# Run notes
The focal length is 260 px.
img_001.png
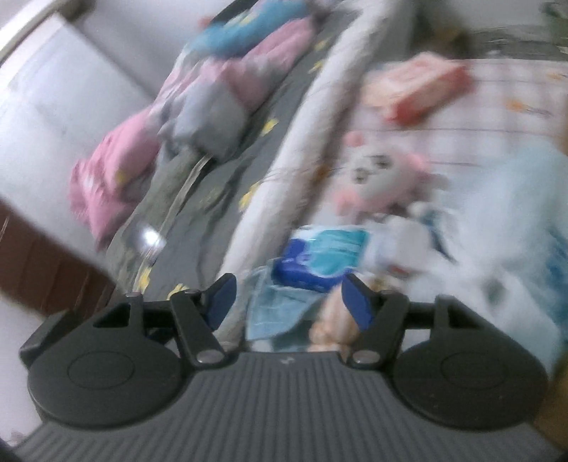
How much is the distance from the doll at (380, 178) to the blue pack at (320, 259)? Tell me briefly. ~125 mm
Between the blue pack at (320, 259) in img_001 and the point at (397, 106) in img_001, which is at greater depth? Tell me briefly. Farther: the point at (397, 106) in img_001
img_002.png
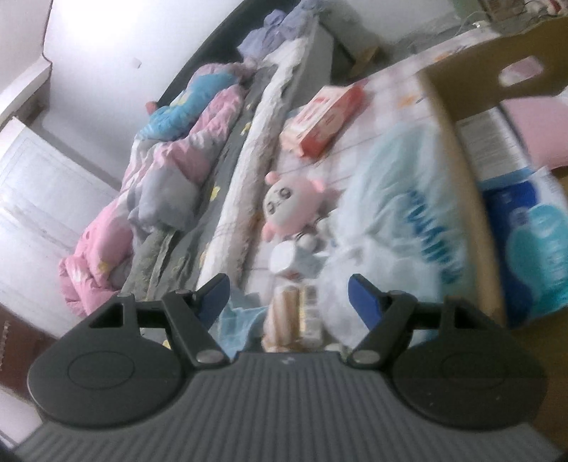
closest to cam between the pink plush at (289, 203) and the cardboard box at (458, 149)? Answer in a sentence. I'd say the cardboard box.
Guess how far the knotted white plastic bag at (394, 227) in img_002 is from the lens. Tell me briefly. Depth: 194 mm.
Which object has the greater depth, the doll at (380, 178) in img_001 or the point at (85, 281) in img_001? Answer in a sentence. That's the point at (85, 281) in img_001.
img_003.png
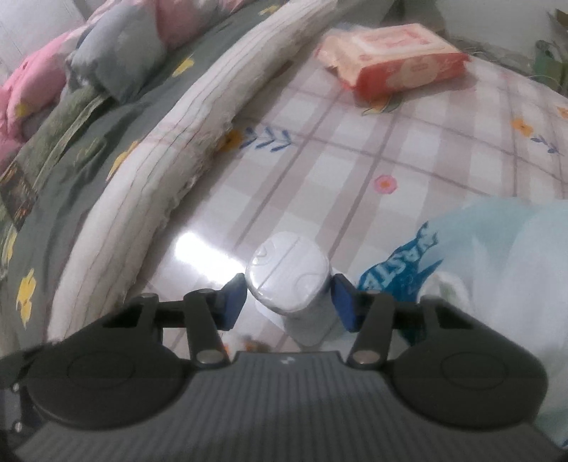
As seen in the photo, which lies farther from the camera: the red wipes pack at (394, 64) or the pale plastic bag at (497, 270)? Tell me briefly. The red wipes pack, by depth.
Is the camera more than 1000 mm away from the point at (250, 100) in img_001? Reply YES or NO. NO.
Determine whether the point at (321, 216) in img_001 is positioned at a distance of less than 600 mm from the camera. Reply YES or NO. YES.
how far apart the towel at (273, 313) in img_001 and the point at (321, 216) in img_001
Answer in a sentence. I get 167 mm.
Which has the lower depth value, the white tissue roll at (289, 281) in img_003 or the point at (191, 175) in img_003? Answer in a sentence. The white tissue roll at (289, 281) in img_003 is closest.
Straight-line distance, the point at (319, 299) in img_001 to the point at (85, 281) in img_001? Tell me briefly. Best guess: 2991 mm.
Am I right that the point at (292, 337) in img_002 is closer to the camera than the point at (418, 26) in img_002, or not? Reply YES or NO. YES.
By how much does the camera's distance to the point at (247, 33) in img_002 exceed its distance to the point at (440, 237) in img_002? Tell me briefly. Approximately 1421 mm.
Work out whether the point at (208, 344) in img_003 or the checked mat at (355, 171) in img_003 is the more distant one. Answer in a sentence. That would be the checked mat at (355, 171) in img_003.
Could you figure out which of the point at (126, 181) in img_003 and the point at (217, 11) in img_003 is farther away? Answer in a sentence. It's the point at (217, 11) in img_003.
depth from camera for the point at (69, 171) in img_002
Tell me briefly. Somewhere near 2435 mm.
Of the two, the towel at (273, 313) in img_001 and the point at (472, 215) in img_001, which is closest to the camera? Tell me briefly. The point at (472, 215) in img_001, I think.
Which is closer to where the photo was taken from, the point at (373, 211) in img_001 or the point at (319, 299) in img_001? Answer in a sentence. The point at (319, 299) in img_001 is closer.
